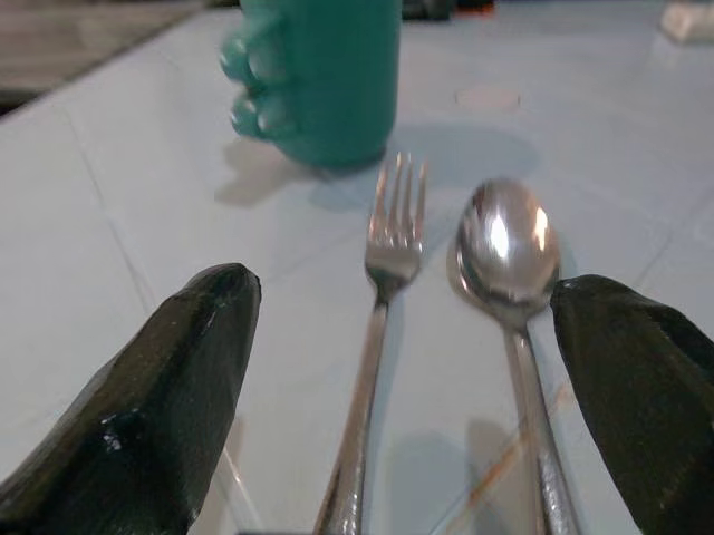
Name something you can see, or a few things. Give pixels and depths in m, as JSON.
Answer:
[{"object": "mug", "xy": [325, 79], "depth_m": 0.211}, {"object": "fork", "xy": [384, 250], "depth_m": 0.196}]

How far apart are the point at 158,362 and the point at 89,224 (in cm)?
18.7

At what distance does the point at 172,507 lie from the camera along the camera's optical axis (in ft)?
0.21

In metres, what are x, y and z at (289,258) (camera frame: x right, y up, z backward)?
(-0.029, 0.001, -0.194)

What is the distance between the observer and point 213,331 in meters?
0.07

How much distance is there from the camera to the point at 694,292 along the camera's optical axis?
17.2cm

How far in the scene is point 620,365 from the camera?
0.07 metres

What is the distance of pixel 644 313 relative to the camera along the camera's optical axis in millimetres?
75

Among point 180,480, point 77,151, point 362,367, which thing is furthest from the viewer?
point 77,151

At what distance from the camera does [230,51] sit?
193 mm

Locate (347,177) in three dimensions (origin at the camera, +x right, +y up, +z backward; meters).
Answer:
(-0.006, 0.044, -0.244)

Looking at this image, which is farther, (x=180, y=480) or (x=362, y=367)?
(x=362, y=367)

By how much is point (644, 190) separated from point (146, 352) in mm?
245

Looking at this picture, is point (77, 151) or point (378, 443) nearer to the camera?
point (378, 443)

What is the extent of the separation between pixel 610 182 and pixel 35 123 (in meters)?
0.37

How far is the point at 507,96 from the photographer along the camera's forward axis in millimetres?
329

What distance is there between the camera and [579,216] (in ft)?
0.69
